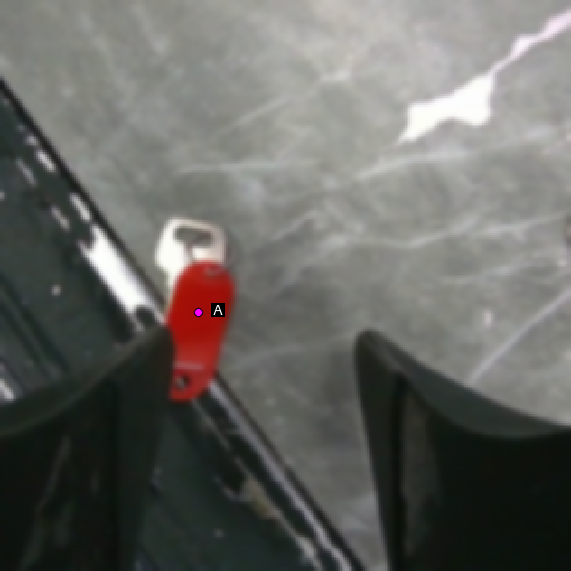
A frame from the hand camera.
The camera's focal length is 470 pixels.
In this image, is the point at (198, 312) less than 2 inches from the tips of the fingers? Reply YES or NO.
YES.
